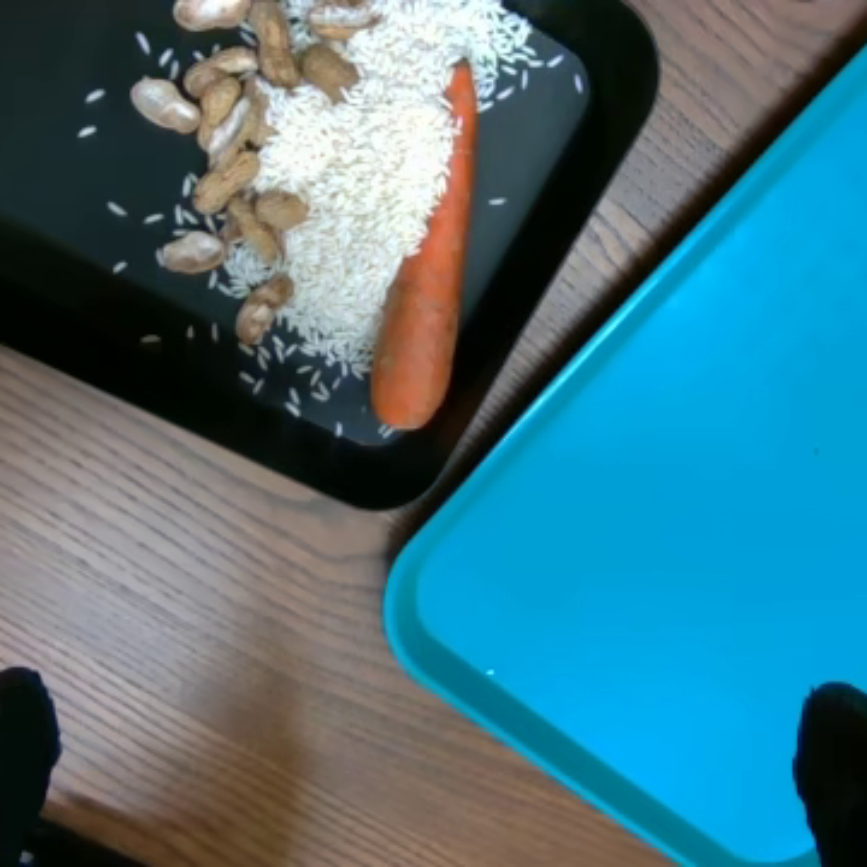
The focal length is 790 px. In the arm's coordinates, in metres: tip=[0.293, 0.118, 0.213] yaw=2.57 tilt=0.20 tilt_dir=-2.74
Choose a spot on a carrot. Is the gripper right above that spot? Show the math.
Carrot: at (417, 335)
Where the gripper would land: (365, 367)
Error right in the image ≈ 0.017 m
Error up in the image ≈ 0.014 m
Image right, in the arm's axes = (cos(yaw), sin(yaw)) = (cos(2.57), sin(2.57)) = (-0.841, 0.541)
Image up, in the arm's axes = (-sin(yaw), cos(yaw)) = (-0.541, -0.841)
Move = error right × image right + error up × image up = 0.017 × (-0.841, 0.541) + 0.014 × (-0.541, -0.841) = (-0.022, -0.003) m
Goal = tip + move = (0.293, 0.118) + (-0.022, -0.003) = (0.271, 0.115) m
Distance to move = √((-0.022)² + (-0.003)²) = 0.022 m
Lined up (within 0.02 m)? 0.022 ≥ 0.02, so no
